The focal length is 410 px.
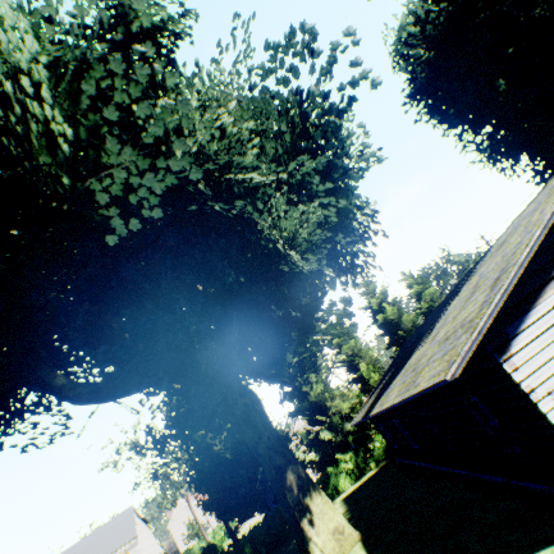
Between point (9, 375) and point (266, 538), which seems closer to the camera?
point (9, 375)

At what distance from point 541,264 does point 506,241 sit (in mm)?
3049

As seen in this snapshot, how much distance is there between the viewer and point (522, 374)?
762 cm

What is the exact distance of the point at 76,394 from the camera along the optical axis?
54.6ft

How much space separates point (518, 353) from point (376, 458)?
24992mm

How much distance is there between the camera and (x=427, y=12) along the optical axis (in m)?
18.9

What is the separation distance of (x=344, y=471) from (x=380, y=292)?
631 inches

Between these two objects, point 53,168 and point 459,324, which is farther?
point 459,324

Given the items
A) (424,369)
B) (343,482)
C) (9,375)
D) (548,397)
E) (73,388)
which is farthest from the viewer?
(343,482)

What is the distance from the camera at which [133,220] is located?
8572 mm

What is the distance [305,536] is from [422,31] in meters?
21.7

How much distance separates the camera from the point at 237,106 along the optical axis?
11792 millimetres

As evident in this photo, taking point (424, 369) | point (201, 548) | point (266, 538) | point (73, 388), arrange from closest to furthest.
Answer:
point (424, 369), point (73, 388), point (266, 538), point (201, 548)

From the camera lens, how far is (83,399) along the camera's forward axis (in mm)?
16515

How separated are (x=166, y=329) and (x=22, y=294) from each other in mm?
5687

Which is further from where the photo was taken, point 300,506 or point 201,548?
point 201,548

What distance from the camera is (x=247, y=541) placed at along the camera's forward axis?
26.5 meters

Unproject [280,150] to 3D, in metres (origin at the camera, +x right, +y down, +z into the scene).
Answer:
(0.17, -4.64, 15.82)

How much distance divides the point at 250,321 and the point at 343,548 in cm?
936

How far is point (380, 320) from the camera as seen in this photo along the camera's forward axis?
3672 centimetres

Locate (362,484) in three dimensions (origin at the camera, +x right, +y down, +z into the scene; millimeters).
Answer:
(5837, 14151, 26419)

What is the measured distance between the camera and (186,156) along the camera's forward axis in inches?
310

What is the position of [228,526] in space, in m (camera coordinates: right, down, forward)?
(-4.33, 22.43, 34.88)
